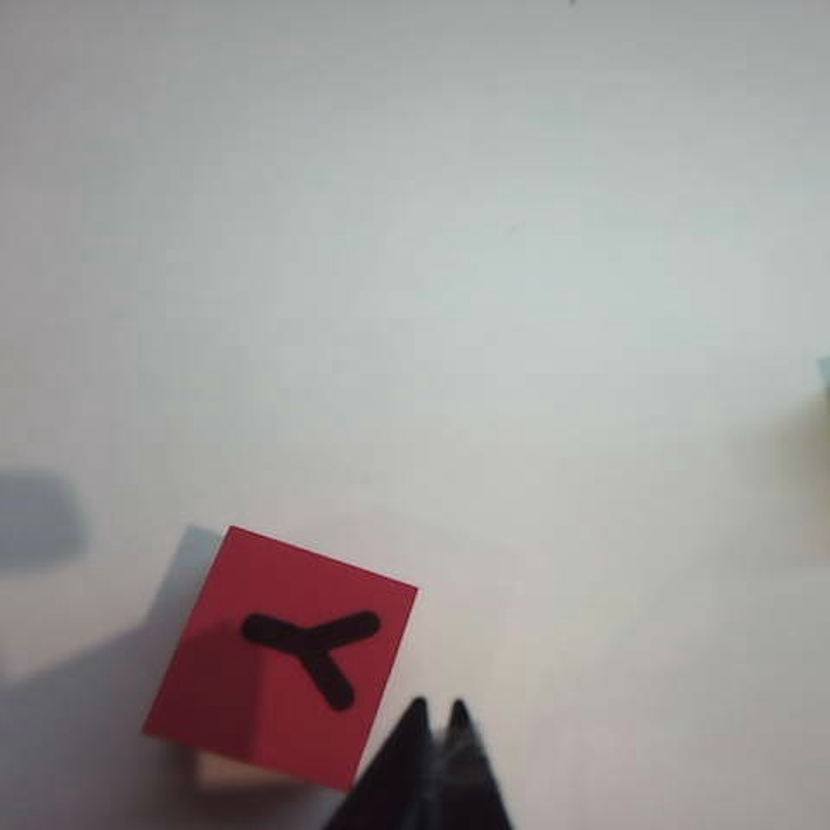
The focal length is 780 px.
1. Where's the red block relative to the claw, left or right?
Left.
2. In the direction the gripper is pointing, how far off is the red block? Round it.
~7 cm.
